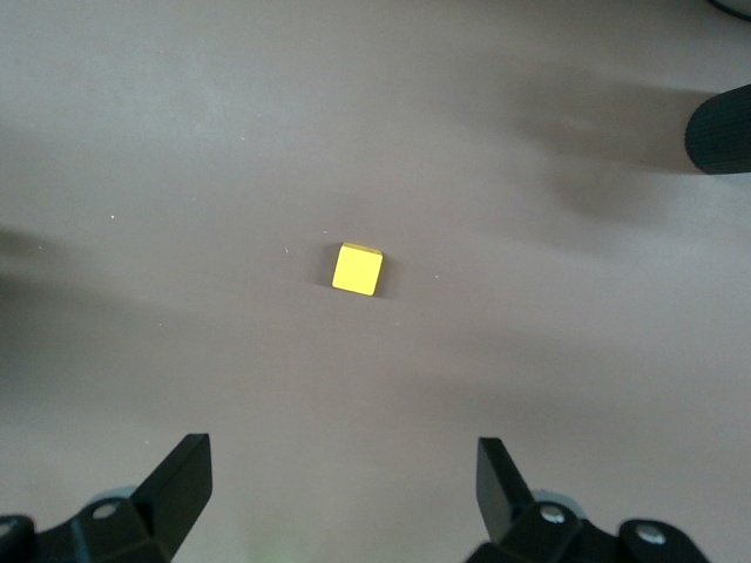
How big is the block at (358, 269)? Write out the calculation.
True size ~ 5.2 cm
Edges: (335, 264), (379, 274)
Size in pixels = sqrt((379 - 335)**2 + (274 - 264)**2) = 45 px
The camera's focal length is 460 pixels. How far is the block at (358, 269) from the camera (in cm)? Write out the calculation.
Depth = focal length * true size / size in pixels = 460 * 5.2 / 45 = 53.2 cm
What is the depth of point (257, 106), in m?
0.543
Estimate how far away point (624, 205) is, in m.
0.569
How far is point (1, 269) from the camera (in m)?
0.576
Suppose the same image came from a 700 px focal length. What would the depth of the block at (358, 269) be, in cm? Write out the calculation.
Depth = focal length * true size / size in pixels = 700 * 5.2 / 45 = 80.9 cm
